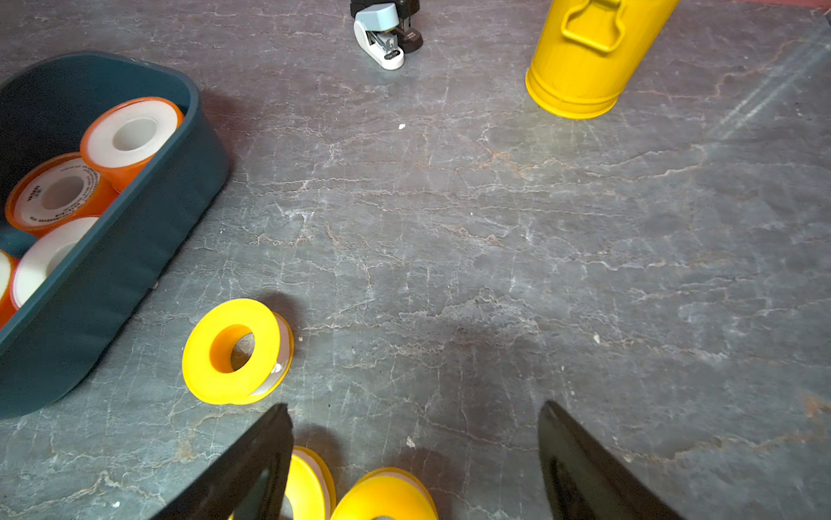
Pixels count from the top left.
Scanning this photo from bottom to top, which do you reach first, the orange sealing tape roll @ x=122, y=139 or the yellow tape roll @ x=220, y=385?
The yellow tape roll.
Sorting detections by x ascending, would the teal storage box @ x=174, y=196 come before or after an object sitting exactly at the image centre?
Before.
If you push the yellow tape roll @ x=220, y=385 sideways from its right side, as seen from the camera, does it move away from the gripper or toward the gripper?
Away from the gripper.
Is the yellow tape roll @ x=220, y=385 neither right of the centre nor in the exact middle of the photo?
Yes.
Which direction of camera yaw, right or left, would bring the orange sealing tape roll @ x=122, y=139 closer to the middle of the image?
Left.
